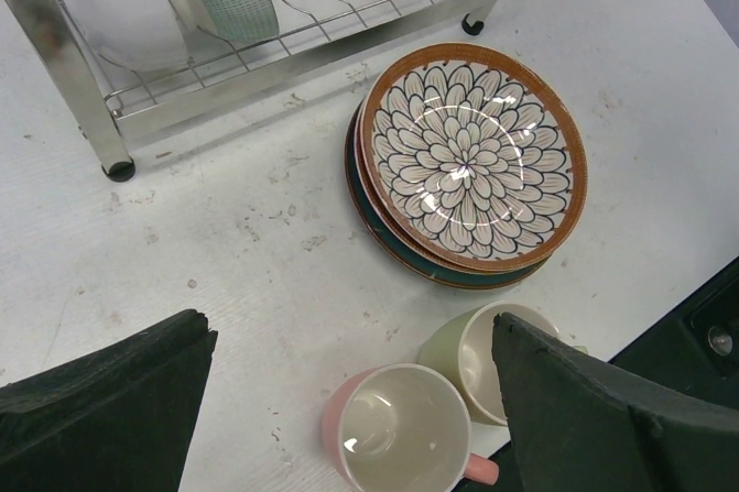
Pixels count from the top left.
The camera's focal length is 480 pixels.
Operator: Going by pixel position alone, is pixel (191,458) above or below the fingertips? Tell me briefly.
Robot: Pixel (191,458) appears below the fingertips in the picture.
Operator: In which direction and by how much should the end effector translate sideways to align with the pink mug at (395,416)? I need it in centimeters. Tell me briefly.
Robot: Probably 2.8 cm right.
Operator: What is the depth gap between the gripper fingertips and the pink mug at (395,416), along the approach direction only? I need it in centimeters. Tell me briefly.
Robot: Close to 5.8 cm.
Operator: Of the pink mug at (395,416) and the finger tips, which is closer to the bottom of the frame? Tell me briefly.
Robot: The pink mug at (395,416) is closer to the bottom edge than the finger tips.
